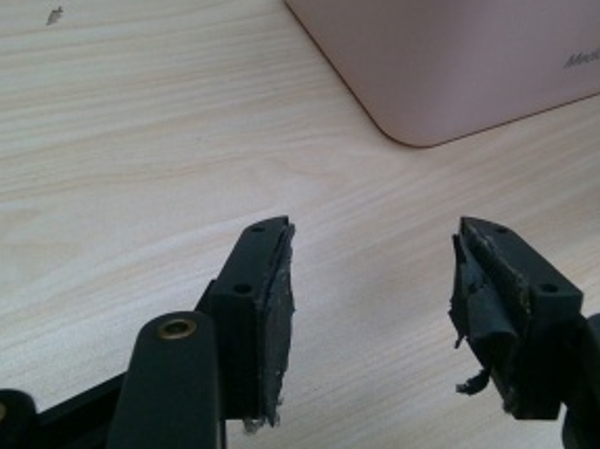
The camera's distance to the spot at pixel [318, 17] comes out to 224 mm.
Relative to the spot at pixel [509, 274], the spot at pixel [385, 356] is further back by 69 mm.
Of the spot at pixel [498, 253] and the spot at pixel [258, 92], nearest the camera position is the spot at pixel [498, 253].
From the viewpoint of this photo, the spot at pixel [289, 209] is 181 mm away.
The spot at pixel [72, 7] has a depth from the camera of 247 mm.
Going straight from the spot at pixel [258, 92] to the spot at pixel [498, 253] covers 159 mm.
